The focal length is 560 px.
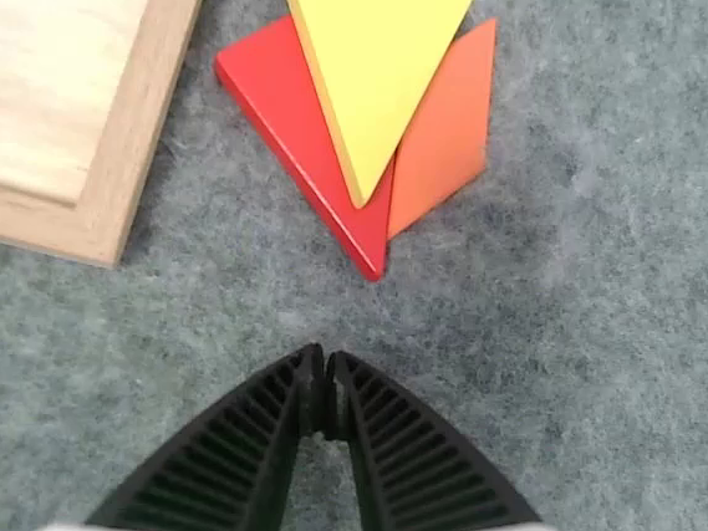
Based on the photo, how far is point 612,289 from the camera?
0.548ft

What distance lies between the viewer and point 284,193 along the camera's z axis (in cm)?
14.5

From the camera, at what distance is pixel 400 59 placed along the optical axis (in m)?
0.146

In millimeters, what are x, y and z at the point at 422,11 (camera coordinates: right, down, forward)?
(18, -67, 149)

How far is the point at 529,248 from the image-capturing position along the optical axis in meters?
0.162

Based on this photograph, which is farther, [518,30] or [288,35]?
[518,30]

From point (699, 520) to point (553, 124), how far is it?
0.123m

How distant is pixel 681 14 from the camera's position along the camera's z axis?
0.627 feet

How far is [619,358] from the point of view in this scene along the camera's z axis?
0.538ft

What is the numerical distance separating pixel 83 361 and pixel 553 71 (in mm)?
152

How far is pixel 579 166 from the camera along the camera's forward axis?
6.71 inches

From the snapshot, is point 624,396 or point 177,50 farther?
point 624,396

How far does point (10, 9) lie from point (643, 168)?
178 millimetres

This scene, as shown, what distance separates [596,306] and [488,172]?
0.050 metres

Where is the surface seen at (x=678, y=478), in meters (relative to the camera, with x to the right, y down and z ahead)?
(0.094, 0.061, 0.164)

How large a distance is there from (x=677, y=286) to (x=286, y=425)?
0.436 ft

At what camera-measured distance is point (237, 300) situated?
13.7cm

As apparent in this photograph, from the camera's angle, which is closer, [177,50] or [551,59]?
[177,50]

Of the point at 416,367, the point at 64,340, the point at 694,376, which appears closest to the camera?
the point at 64,340

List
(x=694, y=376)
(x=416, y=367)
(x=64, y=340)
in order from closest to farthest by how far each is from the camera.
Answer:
(x=64, y=340), (x=416, y=367), (x=694, y=376)

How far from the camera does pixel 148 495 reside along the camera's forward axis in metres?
0.083

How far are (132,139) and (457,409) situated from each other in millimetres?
103

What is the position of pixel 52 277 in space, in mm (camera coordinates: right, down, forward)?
(-68, 3, 127)
